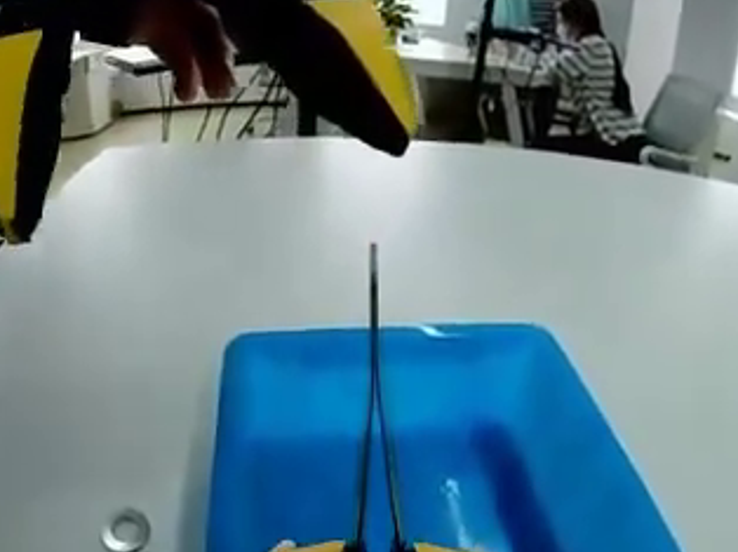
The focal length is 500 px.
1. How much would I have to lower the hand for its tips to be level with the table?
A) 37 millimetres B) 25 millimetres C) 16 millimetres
A) 37 millimetres
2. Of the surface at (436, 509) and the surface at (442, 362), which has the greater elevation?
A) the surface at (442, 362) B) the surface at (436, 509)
A) the surface at (442, 362)
